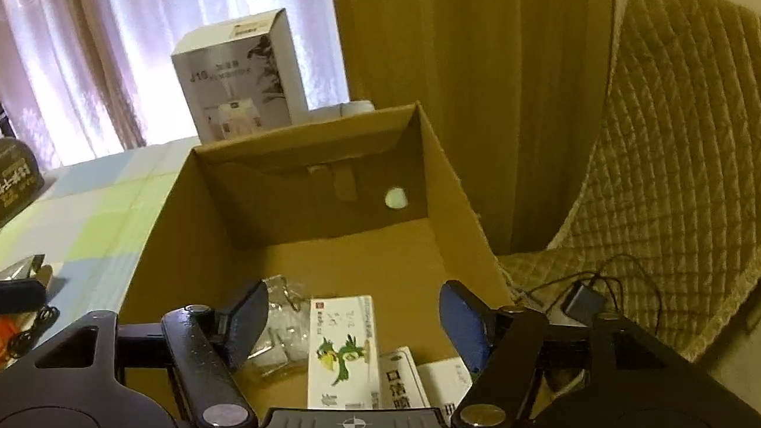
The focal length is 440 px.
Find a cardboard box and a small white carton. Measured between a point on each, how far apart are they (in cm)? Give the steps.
Cardboard box: at (291, 202), depth ≈ 41.6 cm
Small white carton: at (343, 345), depth ≈ 23.6 cm
Offset in the image plane ≈ 9.0 cm
Depth offset = 41.6 − 23.6 = 18.0 cm
Distance = √(offset in the image plane² + depth offset²) = √(9.0² + 18.0²) = 20.1 cm
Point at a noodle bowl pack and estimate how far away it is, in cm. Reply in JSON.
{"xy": [1, 178], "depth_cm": 56.7}
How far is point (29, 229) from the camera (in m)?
0.55
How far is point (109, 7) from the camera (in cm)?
125.0
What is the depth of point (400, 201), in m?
0.42
